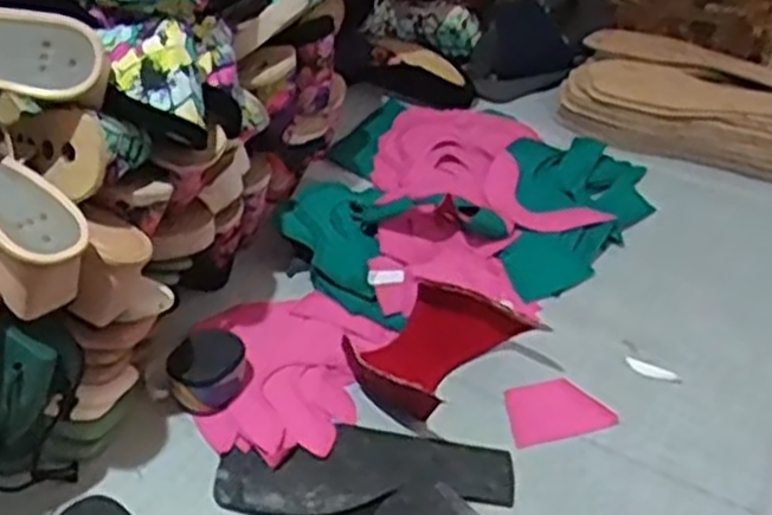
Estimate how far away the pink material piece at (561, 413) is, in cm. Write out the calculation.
Edges: (513, 439), (617, 415)
Real size: about 8.2 cm
Apparent size = sqrt((617 - 513)^2 + (439 - 415)^2) = 107 px
Focal length: about 900 px
Depth = focal length * real size / apparent size = 900 * 8.2 / 107 = 69.0 cm
